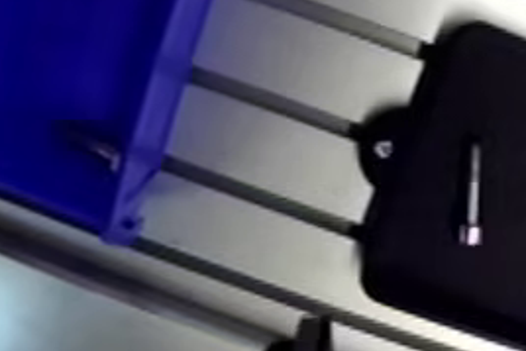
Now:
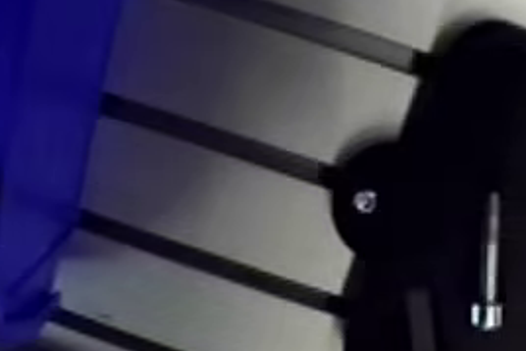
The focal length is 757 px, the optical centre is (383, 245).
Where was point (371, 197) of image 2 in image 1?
[388, 145]
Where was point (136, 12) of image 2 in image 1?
[219, 6]
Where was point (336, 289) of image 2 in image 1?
[358, 218]
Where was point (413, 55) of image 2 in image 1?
[420, 45]
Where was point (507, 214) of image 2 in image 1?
[486, 161]
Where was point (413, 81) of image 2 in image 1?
[419, 64]
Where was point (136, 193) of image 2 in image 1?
[209, 142]
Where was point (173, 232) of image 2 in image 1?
[235, 173]
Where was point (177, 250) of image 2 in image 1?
[236, 188]
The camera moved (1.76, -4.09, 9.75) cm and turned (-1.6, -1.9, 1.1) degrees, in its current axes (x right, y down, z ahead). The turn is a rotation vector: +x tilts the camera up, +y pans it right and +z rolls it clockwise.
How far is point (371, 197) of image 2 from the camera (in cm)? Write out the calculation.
Match in image 1: (388, 145)
Lens distortion: small
With the camera's turn undone = (388, 145) rotated by (1.6, 1.9, -1.1) degrees = (411, 123)
Shift in y = 123 - 197 = -74 px
Pixels from centre = 123 - 245 = -122 px
Depth = (focal length · move down - pixels from centre · move ahead) / shift = (757 · (-4.09) - (-122) · 9.75) / (-74) = (-3096.13 - (-1189.5)) / (-74) = -1906.63 / (-74) = 25.8 cm
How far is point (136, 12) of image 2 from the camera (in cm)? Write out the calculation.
Match in image 1: (219, 6)
Lens distortion: too large to triangulate
Estimated depth ≈ 24.8 cm
